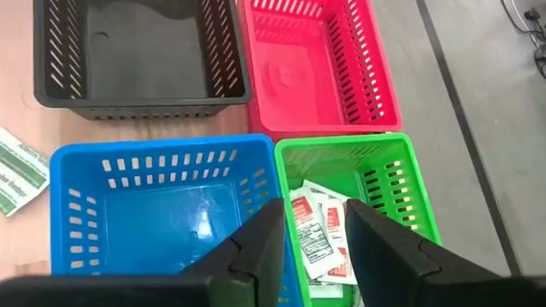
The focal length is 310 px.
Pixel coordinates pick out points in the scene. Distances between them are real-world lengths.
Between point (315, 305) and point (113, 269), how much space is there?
137mm

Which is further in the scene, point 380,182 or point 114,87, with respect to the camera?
point 380,182

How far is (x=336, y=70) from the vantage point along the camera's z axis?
29.5cm

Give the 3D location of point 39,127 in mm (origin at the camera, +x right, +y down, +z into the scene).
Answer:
(-148, -16, 202)

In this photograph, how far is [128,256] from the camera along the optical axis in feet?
0.640

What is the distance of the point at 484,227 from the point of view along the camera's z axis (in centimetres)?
144.9

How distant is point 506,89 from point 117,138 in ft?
7.488

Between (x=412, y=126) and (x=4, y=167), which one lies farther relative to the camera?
(x=412, y=126)

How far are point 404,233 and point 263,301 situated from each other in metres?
0.038

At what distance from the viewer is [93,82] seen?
0.725 feet

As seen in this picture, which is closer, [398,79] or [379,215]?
[379,215]

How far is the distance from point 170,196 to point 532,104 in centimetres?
243.4

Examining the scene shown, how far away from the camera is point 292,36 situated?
0.296 meters

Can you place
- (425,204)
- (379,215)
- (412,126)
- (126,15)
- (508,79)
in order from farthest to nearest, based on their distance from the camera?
(508,79) > (412,126) > (126,15) > (425,204) > (379,215)

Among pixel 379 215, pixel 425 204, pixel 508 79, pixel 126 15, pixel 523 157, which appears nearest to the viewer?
pixel 379 215

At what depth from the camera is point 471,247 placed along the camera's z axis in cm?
138.1

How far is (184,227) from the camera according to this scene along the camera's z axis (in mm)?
211

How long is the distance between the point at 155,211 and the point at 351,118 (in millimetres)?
176

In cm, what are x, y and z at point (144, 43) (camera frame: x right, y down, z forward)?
(-9.8, -8.4, 24.3)

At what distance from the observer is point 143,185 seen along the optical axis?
0.668 feet

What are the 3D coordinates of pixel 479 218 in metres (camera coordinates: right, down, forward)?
(0.992, 0.314, 1.453)

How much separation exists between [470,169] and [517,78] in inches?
35.63

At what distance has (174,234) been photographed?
208 mm
